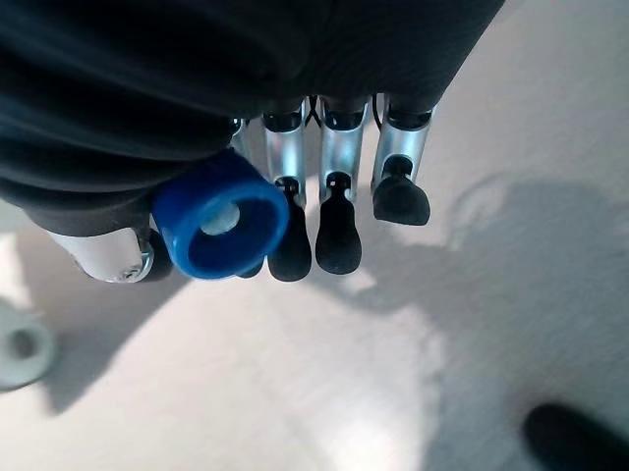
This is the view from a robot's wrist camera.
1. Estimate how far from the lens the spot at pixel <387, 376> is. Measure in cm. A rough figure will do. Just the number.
35
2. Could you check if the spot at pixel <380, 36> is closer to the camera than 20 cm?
yes
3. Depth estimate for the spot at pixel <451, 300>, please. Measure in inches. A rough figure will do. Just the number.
15
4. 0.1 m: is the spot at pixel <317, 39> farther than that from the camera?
no
